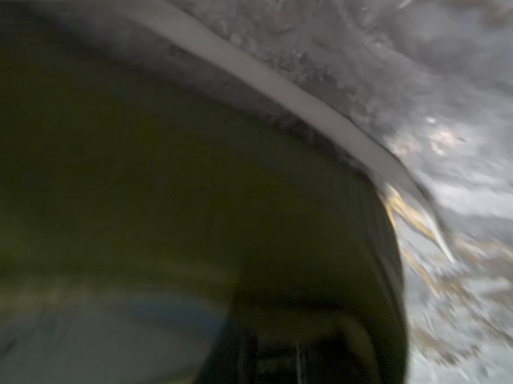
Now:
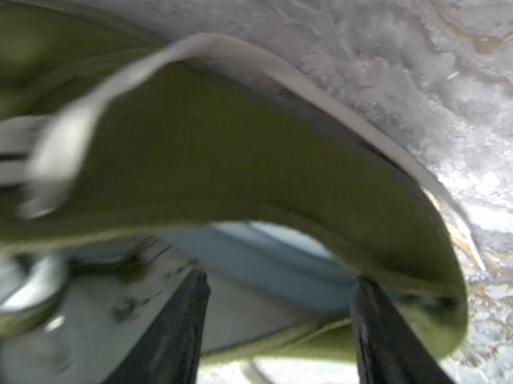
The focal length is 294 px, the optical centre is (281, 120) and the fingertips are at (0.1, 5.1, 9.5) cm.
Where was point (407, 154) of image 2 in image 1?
[350, 125]
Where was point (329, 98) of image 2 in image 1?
[236, 52]
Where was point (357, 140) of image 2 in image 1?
[280, 112]
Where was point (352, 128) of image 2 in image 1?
[272, 96]
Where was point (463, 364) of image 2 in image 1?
[439, 363]
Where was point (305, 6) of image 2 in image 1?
out of view
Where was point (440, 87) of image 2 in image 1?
[390, 22]
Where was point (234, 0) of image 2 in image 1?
out of view
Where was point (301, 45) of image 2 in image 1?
out of view
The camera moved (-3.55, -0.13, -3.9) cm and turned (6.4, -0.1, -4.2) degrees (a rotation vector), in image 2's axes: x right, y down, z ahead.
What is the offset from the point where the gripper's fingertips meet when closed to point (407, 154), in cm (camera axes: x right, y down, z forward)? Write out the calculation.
Same point in image 1: (350, 125)
Lens distortion: small
Corrected for the turn = (350, 125) rotated by (-6.4, 0.1, 4.2) degrees = (349, 163)
Disparity in x = 349 − 407 = -58 px
Pixels from centre = 349 − 281 = 68 px
Depth = (focal length × move right − pixels from centre × move ahead) ÷ disparity = (294 × (-3.55) − 68 × (-3.9)) ÷ (-58) = (-1043.7 − (-265.2)) ÷ (-58) = -778.5 ÷ (-58) = 13.4 cm
Right of the camera ≈ 5.8 cm
Down from the camera ≈ 1.4 cm
Offset = (right, down, depth) − fingertips = (5.8, 1.4, 13.4) − (0.1, 5.1, 9.5) = (5.7, -3.7, 3.9) cm
Between the fingers? no
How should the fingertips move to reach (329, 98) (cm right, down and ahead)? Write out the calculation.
Same point in image 1: (236, 52)
Lens distortion: small
Corrected for the turn = (236, 52) rotated by (-6.4, 0.1, 4.2) degrees = (241, 83)
Disparity in x = 241 − 329 = -88 px
Pixels from centre = 241 − 281 = -40 px
Depth = (focal length × move right − pixels from centre × move ahead) ÷ disparity = (294 × (-3.55) − (-40) × (-3.9)) ÷ (-88) = (-1043.7 − 156) ÷ (-88) = -1199.7 ÷ (-88) = 13.6 cm
Right of the camera = (x − centre x) × depth ÷ focal length = (329 − 281) × 13.6 ÷ 294 = 2.2 cm
Down from the camera = (y − centre y) × depth ÷ focal length = (98 − 120) × 13.6 ÷ 294 = -1.0 cm
Offset = (right, down, depth) − fingertips = (2.2, -1.0, 13.6) − (0.1, 5.1, 9.5) = (2.1, -6.1, 4.1) cm
Between the fingers? no
